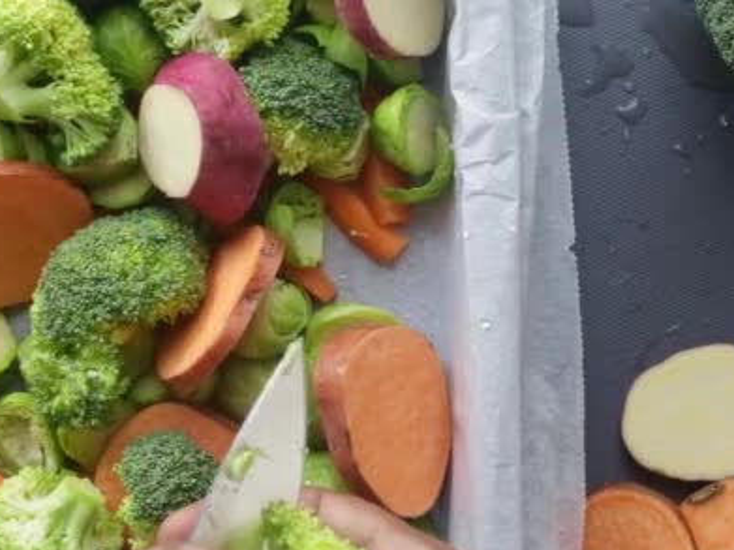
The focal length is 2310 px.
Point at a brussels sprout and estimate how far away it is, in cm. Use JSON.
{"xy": [297, 224], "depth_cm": 74.8}
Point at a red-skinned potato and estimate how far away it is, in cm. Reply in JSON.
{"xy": [203, 137], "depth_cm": 71.1}
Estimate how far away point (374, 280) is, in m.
0.759
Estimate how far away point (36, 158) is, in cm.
74.3
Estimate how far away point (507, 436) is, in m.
0.708
